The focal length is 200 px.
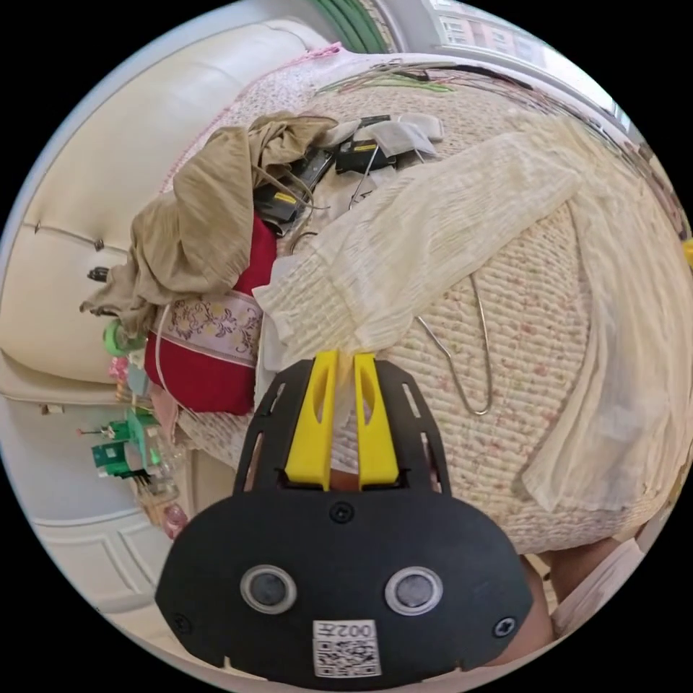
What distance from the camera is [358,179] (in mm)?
201

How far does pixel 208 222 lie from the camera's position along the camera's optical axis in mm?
143

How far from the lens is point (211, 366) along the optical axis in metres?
0.178

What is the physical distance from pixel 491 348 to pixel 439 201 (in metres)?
0.142

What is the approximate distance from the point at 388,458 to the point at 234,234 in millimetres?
209

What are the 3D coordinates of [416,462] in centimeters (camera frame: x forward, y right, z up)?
(6.3, 2.3, -3.8)

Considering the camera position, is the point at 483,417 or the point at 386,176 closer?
the point at 483,417

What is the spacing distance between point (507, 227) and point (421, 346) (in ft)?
0.496

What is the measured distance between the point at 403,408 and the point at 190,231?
0.236 m

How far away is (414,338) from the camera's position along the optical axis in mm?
172

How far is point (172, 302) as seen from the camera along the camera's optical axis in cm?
15.8

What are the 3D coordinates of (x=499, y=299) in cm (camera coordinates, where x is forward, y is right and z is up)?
(14.6, 13.0, 4.6)

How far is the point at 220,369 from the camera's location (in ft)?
0.592

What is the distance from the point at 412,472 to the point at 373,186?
0.895 feet

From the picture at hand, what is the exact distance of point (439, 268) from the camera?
0.156m

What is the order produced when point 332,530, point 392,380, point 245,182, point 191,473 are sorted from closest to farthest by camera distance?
point 332,530
point 392,380
point 245,182
point 191,473

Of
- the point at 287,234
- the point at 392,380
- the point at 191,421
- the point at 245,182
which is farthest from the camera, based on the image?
the point at 191,421

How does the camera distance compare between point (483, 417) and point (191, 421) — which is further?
point (191, 421)

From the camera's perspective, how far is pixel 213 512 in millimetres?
42

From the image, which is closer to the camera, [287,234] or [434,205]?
[434,205]

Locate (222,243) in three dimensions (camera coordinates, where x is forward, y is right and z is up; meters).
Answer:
(0.153, -0.119, 0.102)

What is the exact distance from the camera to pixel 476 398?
15.6 centimetres

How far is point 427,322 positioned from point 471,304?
0.043 metres
